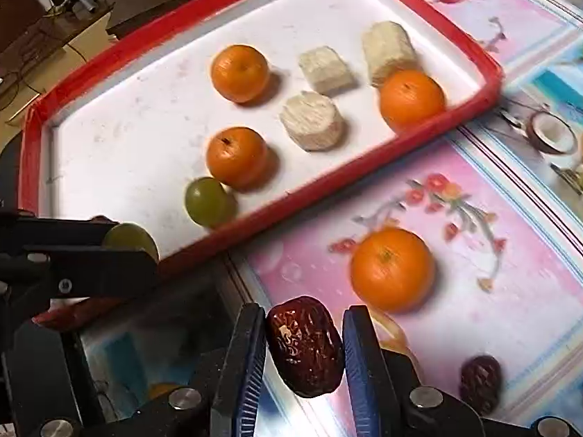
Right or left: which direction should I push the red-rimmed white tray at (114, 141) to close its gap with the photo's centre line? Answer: right
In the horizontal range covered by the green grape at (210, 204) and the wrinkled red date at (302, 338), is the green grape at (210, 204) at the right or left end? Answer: left
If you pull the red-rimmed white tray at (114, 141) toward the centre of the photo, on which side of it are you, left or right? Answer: right
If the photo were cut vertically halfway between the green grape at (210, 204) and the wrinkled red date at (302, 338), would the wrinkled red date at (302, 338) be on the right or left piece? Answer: right
